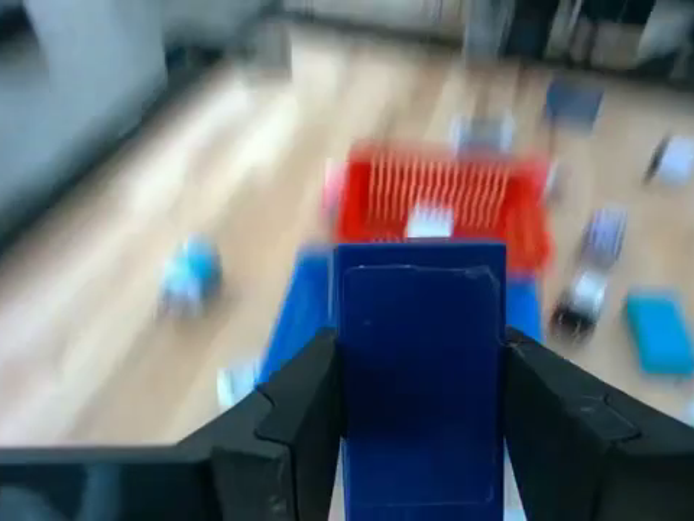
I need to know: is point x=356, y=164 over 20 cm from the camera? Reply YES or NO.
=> YES
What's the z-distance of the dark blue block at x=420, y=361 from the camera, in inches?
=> The z-distance from the camera to the dark blue block at x=420, y=361 is 3.7 in.
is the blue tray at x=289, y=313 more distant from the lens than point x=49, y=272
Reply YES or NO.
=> NO
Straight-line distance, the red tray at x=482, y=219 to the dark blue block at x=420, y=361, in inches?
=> The segment joining the red tray at x=482, y=219 and the dark blue block at x=420, y=361 has a length of 13.1 in.
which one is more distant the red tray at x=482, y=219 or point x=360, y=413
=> Comparing how far the red tray at x=482, y=219 and point x=360, y=413 are from the camera, the farther is the red tray at x=482, y=219.
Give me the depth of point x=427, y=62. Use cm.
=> The camera sees point x=427, y=62 at a depth of 62.2 cm.
